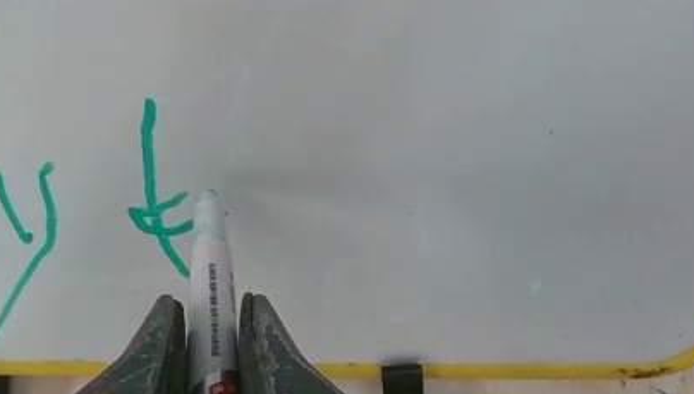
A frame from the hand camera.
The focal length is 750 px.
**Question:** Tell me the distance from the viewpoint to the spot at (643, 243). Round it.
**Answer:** 22 cm

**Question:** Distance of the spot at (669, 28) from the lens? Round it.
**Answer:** 19 cm

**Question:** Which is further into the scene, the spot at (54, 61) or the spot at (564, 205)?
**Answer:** the spot at (564, 205)

